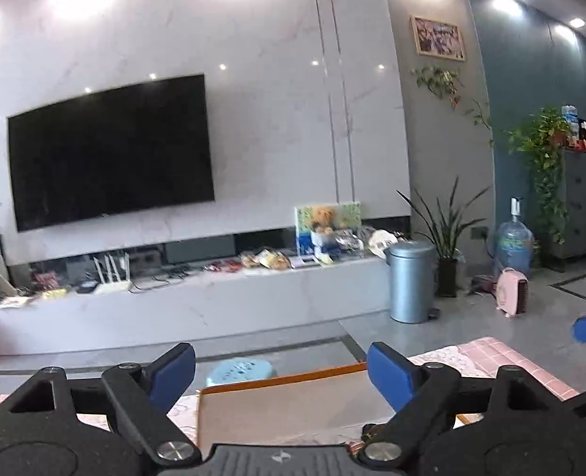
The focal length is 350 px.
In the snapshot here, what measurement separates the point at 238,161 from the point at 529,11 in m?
2.879

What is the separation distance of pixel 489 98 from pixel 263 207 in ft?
6.039

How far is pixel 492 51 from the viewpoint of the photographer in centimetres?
210.1

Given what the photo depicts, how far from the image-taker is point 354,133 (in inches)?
79.38

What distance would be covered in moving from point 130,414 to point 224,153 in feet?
6.265

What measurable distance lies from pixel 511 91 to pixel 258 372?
103.94 inches

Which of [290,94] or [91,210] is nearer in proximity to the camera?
[91,210]

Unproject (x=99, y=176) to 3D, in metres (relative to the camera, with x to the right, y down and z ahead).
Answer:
(-1.020, -0.345, 1.660)

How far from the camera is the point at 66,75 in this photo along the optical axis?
1.614m

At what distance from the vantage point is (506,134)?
222.7 cm

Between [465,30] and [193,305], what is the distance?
103.20 inches

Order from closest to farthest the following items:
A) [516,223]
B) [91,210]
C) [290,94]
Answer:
1. [91,210]
2. [290,94]
3. [516,223]

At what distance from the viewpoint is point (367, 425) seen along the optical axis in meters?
0.465

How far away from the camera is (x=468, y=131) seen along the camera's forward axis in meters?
2.179

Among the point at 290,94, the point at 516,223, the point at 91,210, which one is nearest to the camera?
the point at 91,210

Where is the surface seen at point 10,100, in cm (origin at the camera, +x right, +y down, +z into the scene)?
(-172.7, -90.3, 153.8)

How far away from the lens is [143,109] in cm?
165.5

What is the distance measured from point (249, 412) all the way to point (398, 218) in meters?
1.904

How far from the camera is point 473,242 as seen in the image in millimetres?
2335

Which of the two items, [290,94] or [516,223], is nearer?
[290,94]

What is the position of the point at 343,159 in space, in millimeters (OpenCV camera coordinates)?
(297, -464, 2031)

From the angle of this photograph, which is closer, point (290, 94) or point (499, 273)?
point (290, 94)

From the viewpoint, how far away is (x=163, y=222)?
1.867 m
